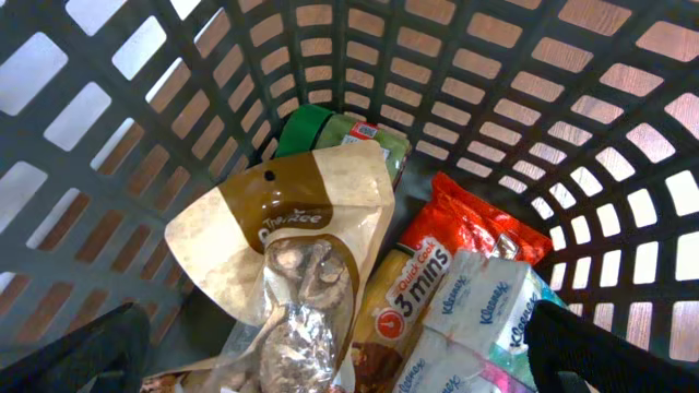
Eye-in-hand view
Operator question: is the red-ended spaghetti pack located at (457, 224) to the gripper's left in this view? Return a boolean.
=> False
If the gripper moves 0.2 meters in the direction it points, is it still short of the red-ended spaghetti pack located at (457, 224), or not? Return a boolean.
=> False
